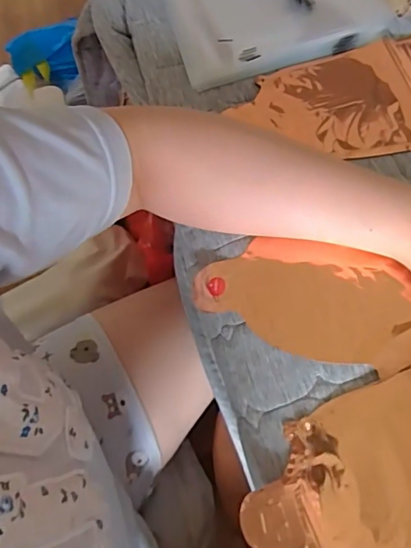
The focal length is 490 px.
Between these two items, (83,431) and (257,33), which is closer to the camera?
(83,431)

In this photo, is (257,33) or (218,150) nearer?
(218,150)

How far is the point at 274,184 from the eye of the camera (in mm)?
364

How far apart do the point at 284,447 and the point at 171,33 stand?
393 mm

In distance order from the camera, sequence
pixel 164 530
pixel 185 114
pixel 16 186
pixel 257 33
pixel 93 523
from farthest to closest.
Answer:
pixel 164 530 > pixel 257 33 > pixel 185 114 > pixel 93 523 > pixel 16 186

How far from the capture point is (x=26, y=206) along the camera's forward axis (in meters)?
0.31

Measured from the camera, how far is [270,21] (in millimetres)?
454

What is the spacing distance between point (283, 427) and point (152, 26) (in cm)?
39.9

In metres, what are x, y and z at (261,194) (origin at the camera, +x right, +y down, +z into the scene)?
(0.044, -0.063, 0.367)

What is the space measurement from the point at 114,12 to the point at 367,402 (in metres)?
0.45

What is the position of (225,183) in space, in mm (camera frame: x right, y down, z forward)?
(16, -72, 370)

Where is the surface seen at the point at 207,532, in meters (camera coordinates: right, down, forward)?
(0.007, 0.306, 0.669)

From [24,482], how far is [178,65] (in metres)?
0.37

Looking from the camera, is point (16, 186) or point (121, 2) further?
point (121, 2)

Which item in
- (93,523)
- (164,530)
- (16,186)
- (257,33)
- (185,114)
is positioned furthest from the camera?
(164,530)

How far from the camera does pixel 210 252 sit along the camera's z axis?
0.42 m

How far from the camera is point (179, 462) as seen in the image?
69.7 centimetres

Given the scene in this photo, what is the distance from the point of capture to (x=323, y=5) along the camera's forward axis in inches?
18.53

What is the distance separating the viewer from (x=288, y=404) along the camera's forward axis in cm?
37.4

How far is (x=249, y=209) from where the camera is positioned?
37.5 centimetres

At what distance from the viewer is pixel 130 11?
486 mm

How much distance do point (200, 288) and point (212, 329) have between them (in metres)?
0.05

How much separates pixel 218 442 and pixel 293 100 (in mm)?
436
